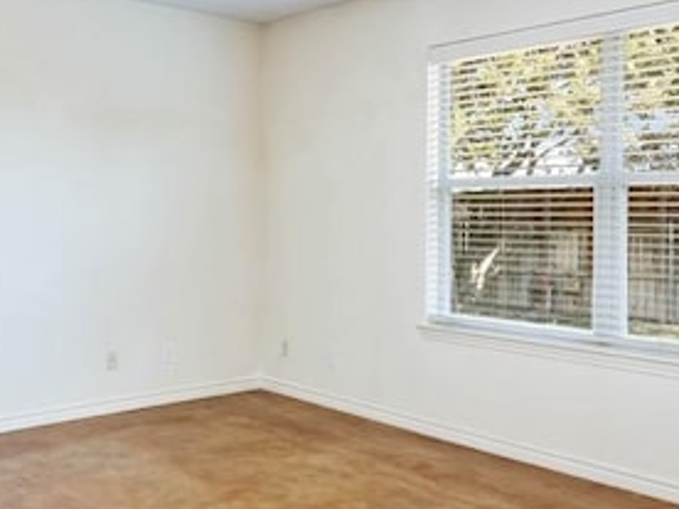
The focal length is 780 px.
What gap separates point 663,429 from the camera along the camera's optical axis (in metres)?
3.78

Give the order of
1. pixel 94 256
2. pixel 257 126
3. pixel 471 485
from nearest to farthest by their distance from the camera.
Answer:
1. pixel 471 485
2. pixel 94 256
3. pixel 257 126

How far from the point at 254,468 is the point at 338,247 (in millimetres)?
1661

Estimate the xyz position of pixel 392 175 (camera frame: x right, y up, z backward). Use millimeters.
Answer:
(279, 464, -4713)

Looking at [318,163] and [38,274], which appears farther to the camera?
[318,163]

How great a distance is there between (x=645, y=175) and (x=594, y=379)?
3.16 ft

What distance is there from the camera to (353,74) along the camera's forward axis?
4888 millimetres

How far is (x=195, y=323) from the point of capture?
5.18 metres

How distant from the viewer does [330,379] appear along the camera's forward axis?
16.7 ft

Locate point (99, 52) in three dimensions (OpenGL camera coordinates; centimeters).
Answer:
(-145, 123, -453)

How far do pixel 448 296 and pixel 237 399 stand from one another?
1579 mm

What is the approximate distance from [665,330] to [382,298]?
1506 millimetres

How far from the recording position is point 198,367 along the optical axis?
5199 mm

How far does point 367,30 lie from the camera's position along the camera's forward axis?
480 cm

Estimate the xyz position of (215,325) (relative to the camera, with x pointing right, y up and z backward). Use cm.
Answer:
(-86, -49, -530)

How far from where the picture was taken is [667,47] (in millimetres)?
3759

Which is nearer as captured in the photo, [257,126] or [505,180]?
[505,180]

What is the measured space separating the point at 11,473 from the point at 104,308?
1.35 meters

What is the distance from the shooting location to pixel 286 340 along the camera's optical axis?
538 centimetres

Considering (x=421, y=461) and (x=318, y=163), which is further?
(x=318, y=163)

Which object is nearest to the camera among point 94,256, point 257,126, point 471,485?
point 471,485

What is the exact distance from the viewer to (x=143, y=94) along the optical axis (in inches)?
189

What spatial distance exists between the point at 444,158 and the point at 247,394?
2.06m
